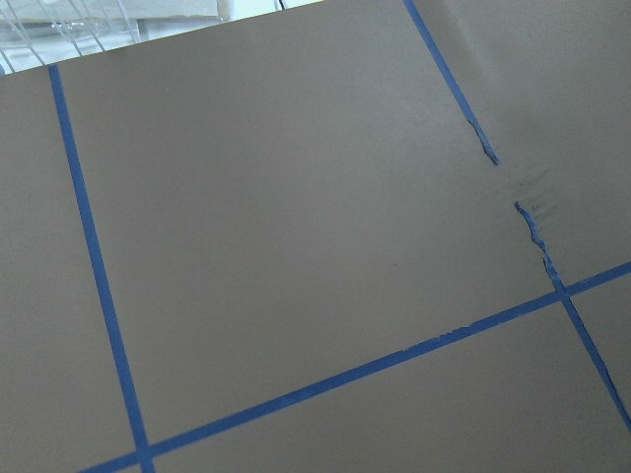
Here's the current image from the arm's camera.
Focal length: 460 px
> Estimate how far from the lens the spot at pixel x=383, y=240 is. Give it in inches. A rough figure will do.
17 in
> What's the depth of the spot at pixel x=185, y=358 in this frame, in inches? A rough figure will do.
16 in
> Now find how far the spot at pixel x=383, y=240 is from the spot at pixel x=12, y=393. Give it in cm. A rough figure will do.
35 cm
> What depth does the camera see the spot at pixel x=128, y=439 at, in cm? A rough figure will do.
37 cm
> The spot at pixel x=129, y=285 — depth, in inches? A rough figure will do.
16 in
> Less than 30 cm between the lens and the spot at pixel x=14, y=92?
no
